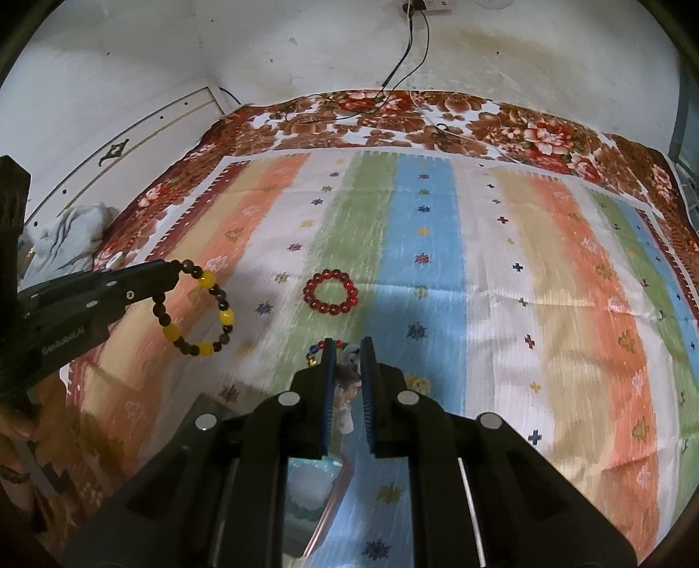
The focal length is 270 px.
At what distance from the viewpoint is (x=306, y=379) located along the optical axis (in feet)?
0.297

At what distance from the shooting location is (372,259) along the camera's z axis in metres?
0.374

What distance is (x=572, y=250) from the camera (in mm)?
338

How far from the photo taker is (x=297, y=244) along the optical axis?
41.1 cm

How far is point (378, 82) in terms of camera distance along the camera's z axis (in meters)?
0.801

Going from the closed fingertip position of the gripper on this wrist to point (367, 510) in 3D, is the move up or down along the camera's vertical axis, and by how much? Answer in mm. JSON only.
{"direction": "down", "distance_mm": 163}

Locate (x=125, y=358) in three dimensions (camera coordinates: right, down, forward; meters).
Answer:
(-0.338, 0.115, 0.287)

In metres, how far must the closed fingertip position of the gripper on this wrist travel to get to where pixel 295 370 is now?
0.171

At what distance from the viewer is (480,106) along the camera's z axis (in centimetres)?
66.3

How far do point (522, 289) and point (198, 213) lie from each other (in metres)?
0.642

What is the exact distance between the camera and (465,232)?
38.7 cm

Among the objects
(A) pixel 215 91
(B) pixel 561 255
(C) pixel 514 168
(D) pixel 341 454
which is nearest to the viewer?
(D) pixel 341 454

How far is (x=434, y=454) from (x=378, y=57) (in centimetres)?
109.6

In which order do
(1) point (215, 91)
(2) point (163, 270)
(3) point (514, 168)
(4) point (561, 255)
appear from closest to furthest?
(2) point (163, 270) → (4) point (561, 255) → (3) point (514, 168) → (1) point (215, 91)

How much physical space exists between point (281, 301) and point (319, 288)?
0.053 meters

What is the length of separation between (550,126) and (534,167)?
0.249 metres

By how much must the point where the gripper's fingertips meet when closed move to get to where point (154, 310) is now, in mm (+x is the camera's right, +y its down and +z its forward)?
(-130, -18, 14)

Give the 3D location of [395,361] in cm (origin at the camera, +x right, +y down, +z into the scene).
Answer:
(4.9, 8.3, 27.3)

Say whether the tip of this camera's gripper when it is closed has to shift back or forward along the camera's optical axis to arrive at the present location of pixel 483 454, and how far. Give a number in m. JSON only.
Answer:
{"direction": "back", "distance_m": 0.076}

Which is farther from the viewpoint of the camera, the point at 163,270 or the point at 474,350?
the point at 474,350

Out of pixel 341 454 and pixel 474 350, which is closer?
pixel 341 454

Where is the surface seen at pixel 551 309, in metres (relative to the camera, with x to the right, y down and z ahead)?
(0.267, 0.036, 0.281)

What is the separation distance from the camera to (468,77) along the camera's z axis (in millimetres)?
673

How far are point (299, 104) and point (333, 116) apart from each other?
22.2 cm

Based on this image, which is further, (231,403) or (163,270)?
(231,403)

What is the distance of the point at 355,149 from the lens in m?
0.621

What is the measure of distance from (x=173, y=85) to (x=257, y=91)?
15.60 inches
